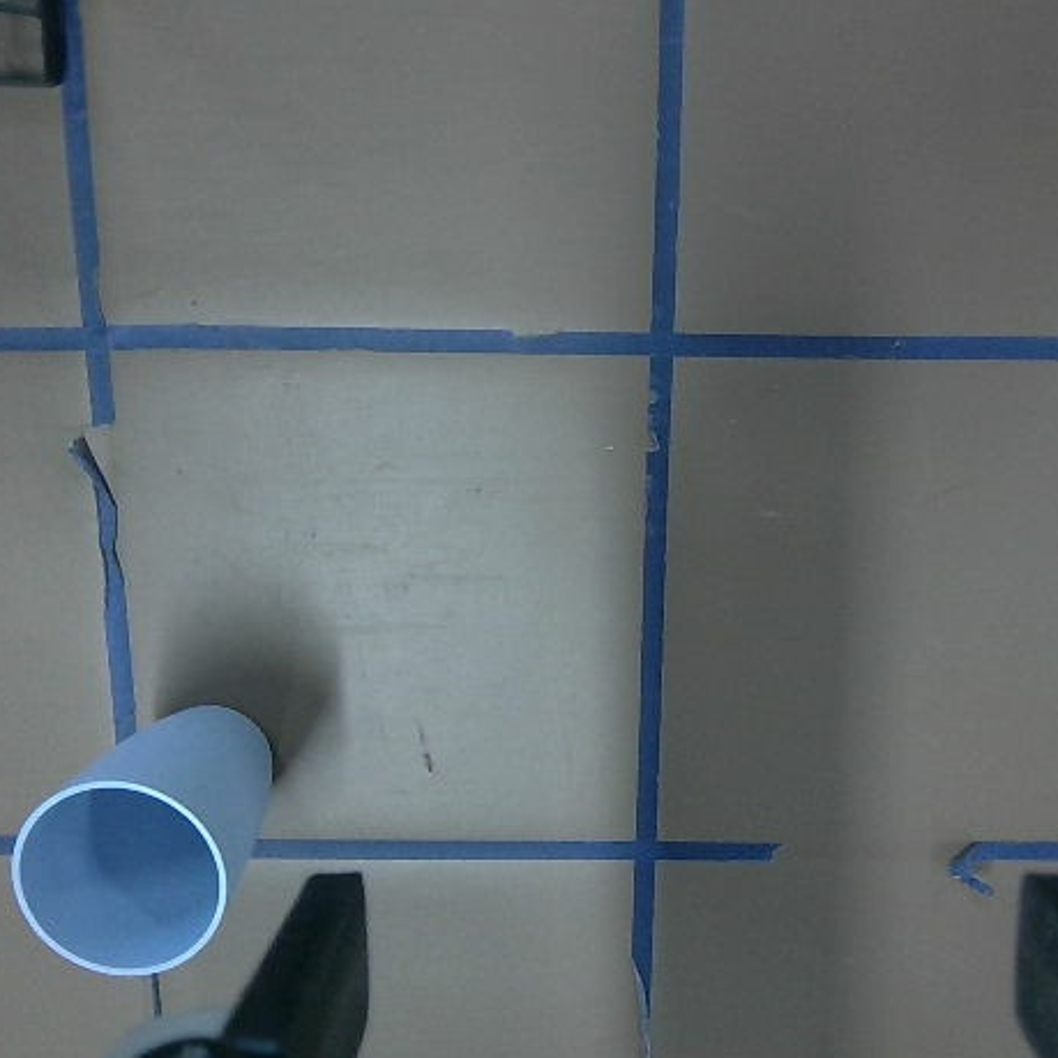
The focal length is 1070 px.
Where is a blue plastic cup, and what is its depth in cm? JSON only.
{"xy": [125, 867], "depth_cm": 44.4}
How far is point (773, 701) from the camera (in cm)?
49.6
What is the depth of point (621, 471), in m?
0.47
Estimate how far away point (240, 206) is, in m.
0.45
